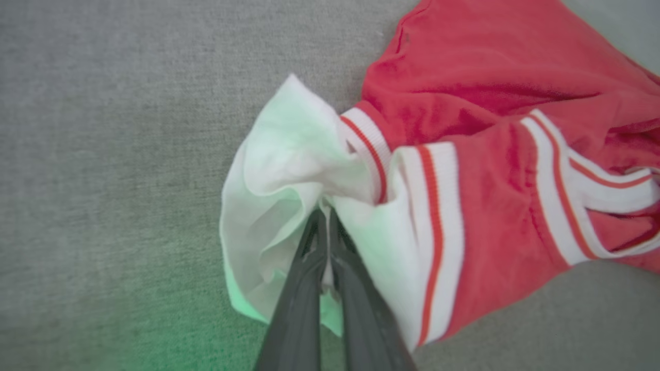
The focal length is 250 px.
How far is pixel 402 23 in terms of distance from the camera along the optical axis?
0.17 metres

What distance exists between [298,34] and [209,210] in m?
0.11

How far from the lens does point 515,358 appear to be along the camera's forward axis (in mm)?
125

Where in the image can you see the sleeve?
(279, 155)

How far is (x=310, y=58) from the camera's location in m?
0.14

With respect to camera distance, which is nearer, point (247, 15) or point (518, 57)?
point (247, 15)

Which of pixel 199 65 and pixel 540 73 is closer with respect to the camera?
pixel 199 65

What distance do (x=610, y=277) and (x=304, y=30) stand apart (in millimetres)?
247

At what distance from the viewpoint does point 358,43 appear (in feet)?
0.51

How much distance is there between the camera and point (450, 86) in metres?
0.15

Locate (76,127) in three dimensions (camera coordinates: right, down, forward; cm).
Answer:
(-10.8, -2.3, 10.4)

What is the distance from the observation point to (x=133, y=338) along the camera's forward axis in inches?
3.45

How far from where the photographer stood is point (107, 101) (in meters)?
0.11

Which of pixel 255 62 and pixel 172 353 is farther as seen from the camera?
pixel 255 62

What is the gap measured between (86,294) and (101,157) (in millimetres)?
53

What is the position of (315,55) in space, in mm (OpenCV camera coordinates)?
(-7, -71, 144)

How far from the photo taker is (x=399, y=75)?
0.14m

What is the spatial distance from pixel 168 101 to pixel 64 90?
45mm
